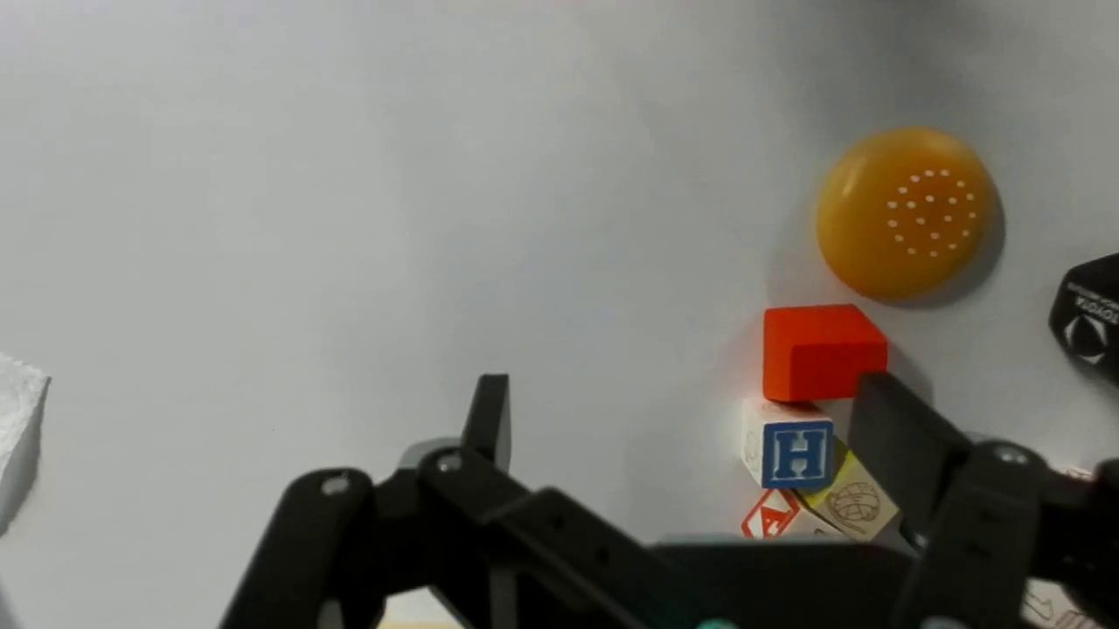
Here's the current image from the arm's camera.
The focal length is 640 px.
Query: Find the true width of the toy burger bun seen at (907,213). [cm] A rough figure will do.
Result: 7cm
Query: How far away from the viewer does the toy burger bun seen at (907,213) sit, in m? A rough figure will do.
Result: 0.25m
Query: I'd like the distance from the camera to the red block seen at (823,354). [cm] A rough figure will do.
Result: 25cm
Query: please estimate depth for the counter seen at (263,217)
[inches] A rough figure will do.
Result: 10in
